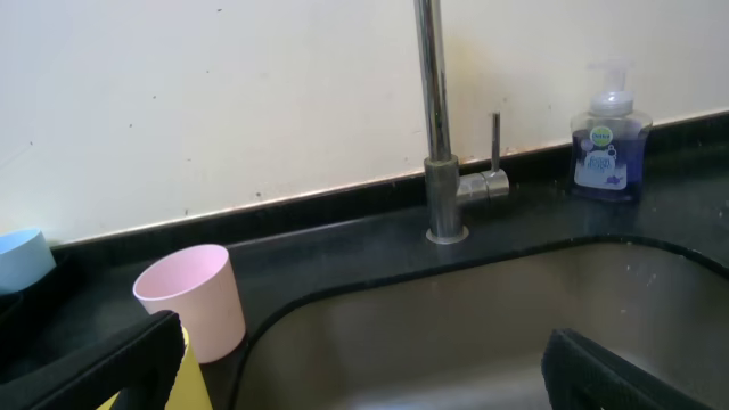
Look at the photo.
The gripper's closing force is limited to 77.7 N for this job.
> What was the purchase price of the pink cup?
The photo cannot show its price.
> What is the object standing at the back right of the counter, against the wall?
It is a pump bottle of hand soap.
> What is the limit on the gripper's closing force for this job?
The gripper's closing force is limited to 77.7 N.
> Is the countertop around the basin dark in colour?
Yes, it is.
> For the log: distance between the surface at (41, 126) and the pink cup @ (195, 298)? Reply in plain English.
~34.0 cm
